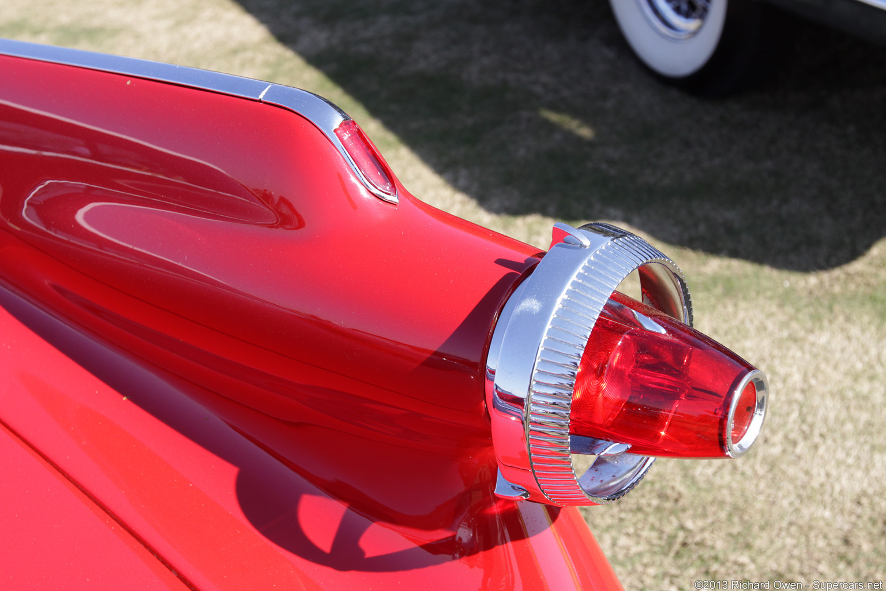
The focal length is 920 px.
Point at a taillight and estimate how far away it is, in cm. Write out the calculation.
Pixel: (609, 373)
Opposite edges: (505, 306), (736, 455)
Span in the image = sqrt((736 - 505)^2 + (455 - 306)^2) = 275 px
Real span: about 15.3 cm
Distance from the camera = focal length * real span / span in the image = 920 * 15.3 / 275 = 51.2 cm
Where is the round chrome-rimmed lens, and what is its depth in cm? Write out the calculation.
Pixel: (754, 411)
Opposite edges: (735, 456), (759, 370)
Span in the image = sqrt((759 - 735)^2 + (456 - 370)^2) = 89 px
Real span: about 5.1 cm
Distance from the camera = focal length * real span / span in the image = 920 * 5.1 / 89 = 52.7 cm
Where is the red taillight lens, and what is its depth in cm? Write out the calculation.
Pixel: (664, 387)
Opposite edges: (584, 355), (759, 423)
Span in the image = sqrt((759 - 584)^2 + (423 - 355)^2) = 188 px
Real span: about 10.6 cm
Distance from the camera = focal length * real span / span in the image = 920 * 10.6 / 188 = 51.9 cm
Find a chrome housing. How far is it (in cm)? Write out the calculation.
Pixel: (555, 359)
Opposite edges: (534, 500), (603, 223)
Span in the image = sqrt((603 - 534)^2 + (500 - 223)^2) = 285 px
Real span: about 15.6 cm
Distance from the camera = focal length * real span / span in the image = 920 * 15.6 / 285 = 50.4 cm
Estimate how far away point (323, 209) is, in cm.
58.8
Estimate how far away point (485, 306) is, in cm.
54.4
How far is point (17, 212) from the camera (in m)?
0.67
